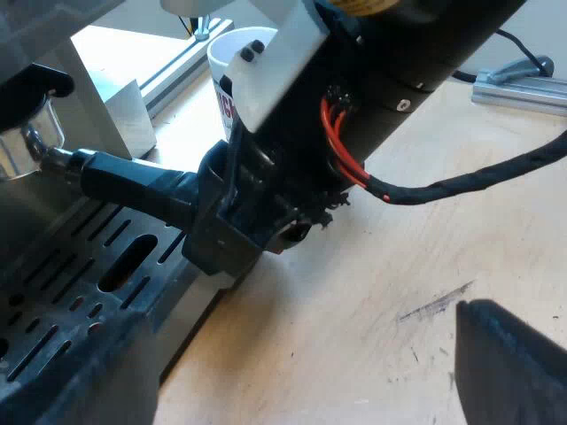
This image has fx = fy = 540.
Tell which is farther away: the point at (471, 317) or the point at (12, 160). point at (12, 160)
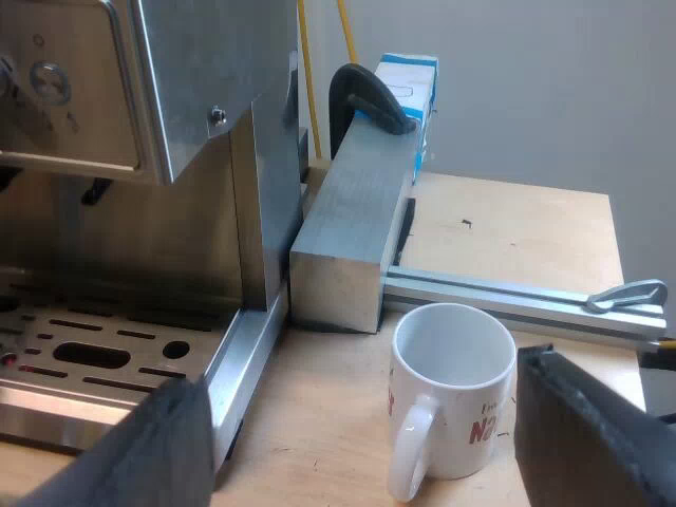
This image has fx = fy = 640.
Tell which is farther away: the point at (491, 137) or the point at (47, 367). point at (491, 137)
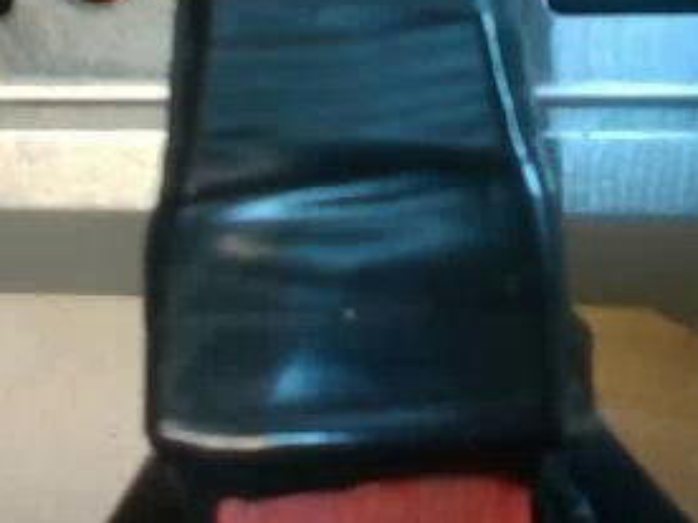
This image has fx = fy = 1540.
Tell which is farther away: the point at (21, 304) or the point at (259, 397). point at (21, 304)
